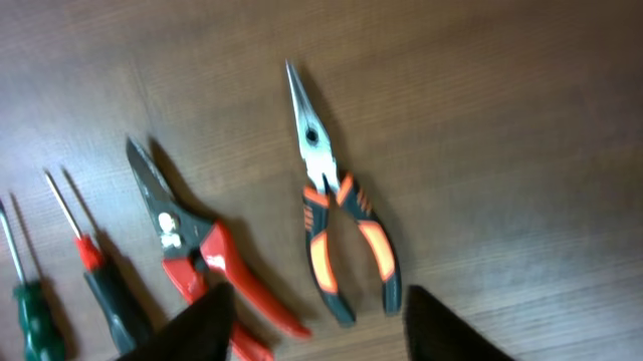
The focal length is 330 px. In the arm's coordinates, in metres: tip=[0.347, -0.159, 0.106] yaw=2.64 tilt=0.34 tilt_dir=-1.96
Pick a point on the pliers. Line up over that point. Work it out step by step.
Pliers: at (319, 262)
Where the gripper would land: (326, 221)
Offset right in the image ≈ -0.004 m
Offset up in the image ≈ -0.025 m
Image right, in the arm's axes = (cos(yaw), sin(yaw)) = (cos(2.64), sin(2.64)) = (-0.877, 0.481)
Image up, in the arm's axes = (-sin(yaw), cos(yaw)) = (-0.481, -0.877)
Move = offset right * image right + offset up * image up = -0.004 * (-0.877, 0.481) + (-0.025) * (-0.481, -0.877) = (0.016, 0.020) m
Goal = tip + move = (0.347, -0.159) + (0.016, 0.020) = (0.363, -0.139) m
Distance to move = sqrt(0.016^2 + 0.020^2) = 0.026 m
Already lined up (within 0.02 m)? 0.026 >= 0.02, so no
